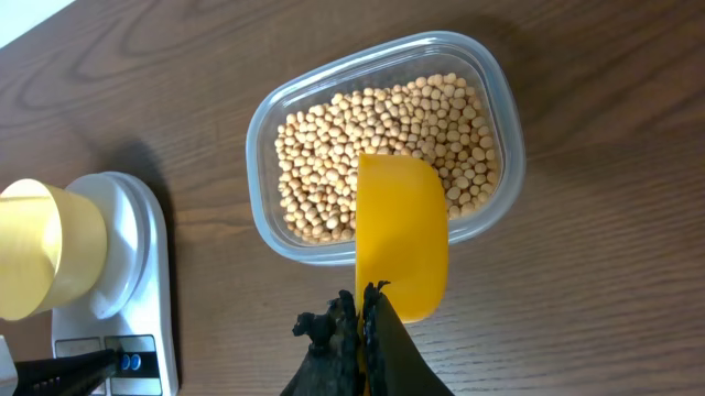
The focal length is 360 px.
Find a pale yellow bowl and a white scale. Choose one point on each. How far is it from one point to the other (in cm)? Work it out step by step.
Pale yellow bowl: at (40, 221), depth ≈ 34.1 cm
White scale: at (118, 318), depth ≈ 33.0 cm
Offset in the image plane ≈ 12.2 cm
Depth offset = 34.1 − 33.0 = 1.1 cm
Total distance = √(offset in the image plane² + depth offset²) = √(12.2² + 1.1²) = 12.2 cm
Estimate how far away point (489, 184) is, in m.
0.196
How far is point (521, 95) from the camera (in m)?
0.244
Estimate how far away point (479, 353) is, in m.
0.235
